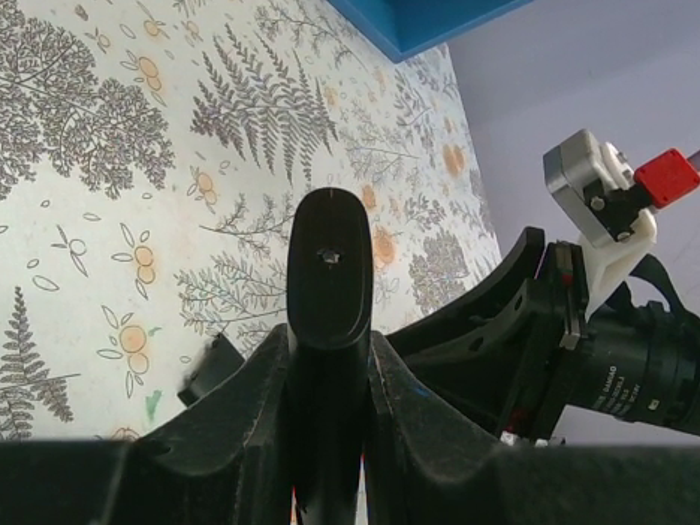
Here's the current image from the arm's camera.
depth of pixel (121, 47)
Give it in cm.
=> around 26.5 cm
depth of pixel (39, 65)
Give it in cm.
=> around 22.4 cm
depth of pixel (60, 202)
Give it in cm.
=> around 21.7 cm
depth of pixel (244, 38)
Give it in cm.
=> around 35.6 cm
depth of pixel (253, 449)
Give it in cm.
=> around 7.2 cm
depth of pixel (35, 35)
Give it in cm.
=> around 22.6 cm
